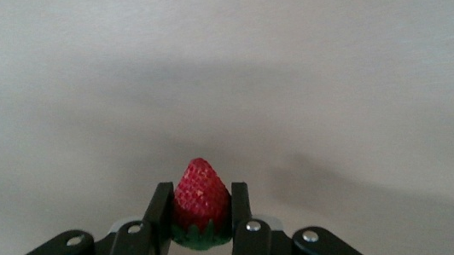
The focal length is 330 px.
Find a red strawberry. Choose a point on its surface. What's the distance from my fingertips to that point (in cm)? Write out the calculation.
Where the fingertips would meet: pixel (202, 200), depth: about 16.4 cm
Red strawberry: pixel (201, 203), depth: about 14.1 cm
Forward = object depth - fingertip depth = 14.1 - 16.4 = -2.3 cm
Right of the fingertips: about 0.1 cm
Down from the fingertips: about -0.7 cm
Straight-line distance = sqrt(forward^2 + right^2 + down^2) = sqrt((-2.3)^2 + 0.1^2 + (-0.7)^2) = 2.4 cm
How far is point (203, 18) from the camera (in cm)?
24.5
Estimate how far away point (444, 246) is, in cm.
19.9
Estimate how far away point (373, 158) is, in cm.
21.1
